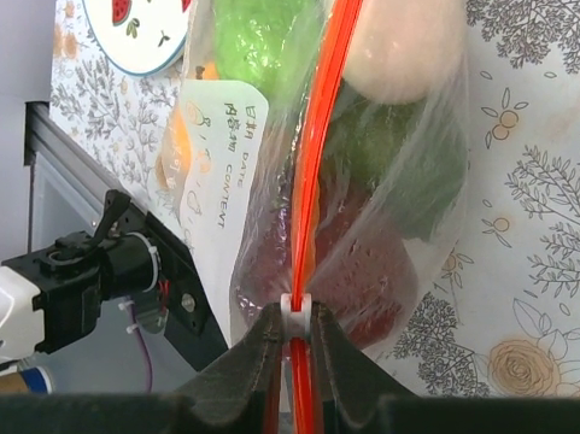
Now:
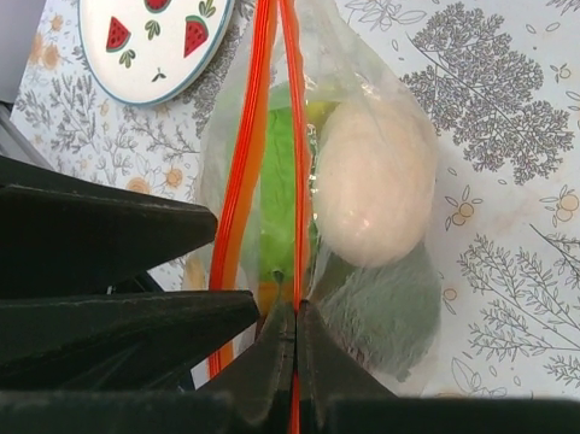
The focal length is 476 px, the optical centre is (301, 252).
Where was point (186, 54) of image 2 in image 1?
[184, 8]
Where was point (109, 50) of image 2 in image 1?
[115, 24]
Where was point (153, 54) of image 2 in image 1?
[155, 17]
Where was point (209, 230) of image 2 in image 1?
moved
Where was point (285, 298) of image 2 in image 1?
moved
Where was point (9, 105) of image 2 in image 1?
[46, 103]
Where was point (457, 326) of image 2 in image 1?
[514, 260]
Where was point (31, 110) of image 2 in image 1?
[64, 103]
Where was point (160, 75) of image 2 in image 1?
[165, 37]
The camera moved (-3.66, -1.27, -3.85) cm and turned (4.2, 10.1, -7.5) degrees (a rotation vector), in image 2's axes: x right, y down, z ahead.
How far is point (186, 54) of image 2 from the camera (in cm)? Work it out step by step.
Same point in image 1: (184, 8)
Lens distortion: small
Corrected for the turn = (184, 8) rotated by (-4.2, -10.1, 7.5) degrees = (129, 20)
Parallax in x = 129 - 186 = -57 px
Pixels from centre = 129 - 301 = -172 px
Depth = (focal length * move right - pixels from centre * move ahead) / parallax = (476 * (-3.66) - (-172) * (-3.85)) / (-57) = (-1742.16 - 662.2) / (-57) = -2404.36 / (-57) = 42.2 cm
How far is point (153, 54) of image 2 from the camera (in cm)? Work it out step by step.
Same point in image 1: (155, 17)
Lens distortion: small
Corrected for the turn = (155, 17) rotated by (-4.2, -10.1, 7.5) degrees = (96, 22)
Parallax in x = 96 - 153 = -57 px
Pixels from centre = 96 - 301 = -205 px
Depth = (focal length * move right - pixels from centre * move ahead) / parallax = (476 * (-3.66) - (-205) * (-3.85)) / (-57) = (-1742.16 - 789.25) / (-57) = -2531.41 / (-57) = 44.4 cm
